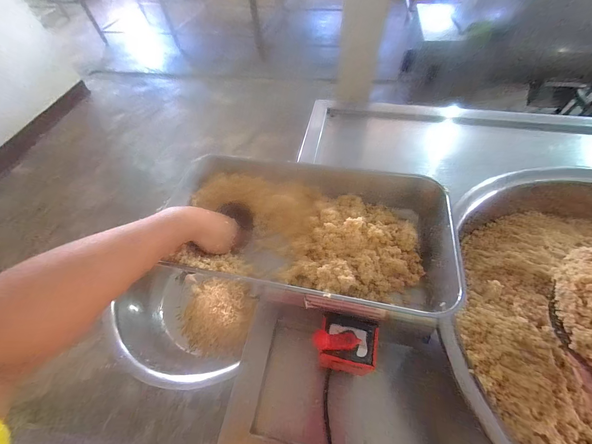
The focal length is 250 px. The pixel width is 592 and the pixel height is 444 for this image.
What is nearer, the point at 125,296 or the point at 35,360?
the point at 35,360

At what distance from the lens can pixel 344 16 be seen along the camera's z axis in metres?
1.973

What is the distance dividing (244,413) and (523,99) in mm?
2804

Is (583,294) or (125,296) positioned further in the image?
(125,296)

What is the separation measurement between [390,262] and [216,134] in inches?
81.56

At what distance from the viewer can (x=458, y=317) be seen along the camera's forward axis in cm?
40.1

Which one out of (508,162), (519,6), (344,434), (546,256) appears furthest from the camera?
(519,6)

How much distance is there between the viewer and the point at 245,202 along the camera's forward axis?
430 millimetres

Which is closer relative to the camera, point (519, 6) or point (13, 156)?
point (519, 6)

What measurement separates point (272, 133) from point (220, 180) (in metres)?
1.974

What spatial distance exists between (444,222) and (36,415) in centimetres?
170.4

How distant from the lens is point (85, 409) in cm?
112.6

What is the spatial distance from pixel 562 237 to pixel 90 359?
1.764 metres

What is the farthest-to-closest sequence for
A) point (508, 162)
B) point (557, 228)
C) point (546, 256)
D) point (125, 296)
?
point (508, 162), point (125, 296), point (557, 228), point (546, 256)

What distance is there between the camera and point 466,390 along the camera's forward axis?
0.310 metres

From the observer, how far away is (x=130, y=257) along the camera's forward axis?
0.822 feet

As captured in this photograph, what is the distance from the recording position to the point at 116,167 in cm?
207.0

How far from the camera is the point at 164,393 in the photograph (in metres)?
1.133

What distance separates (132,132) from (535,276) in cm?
258.8

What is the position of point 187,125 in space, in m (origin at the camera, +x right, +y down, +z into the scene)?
(-0.904, -0.802, 2.106)

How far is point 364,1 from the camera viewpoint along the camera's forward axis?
1.831 meters

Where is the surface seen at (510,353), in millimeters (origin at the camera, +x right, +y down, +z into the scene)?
(294, 181, 349)

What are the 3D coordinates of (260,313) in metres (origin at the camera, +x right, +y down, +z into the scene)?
(-0.074, 0.188, 0.521)
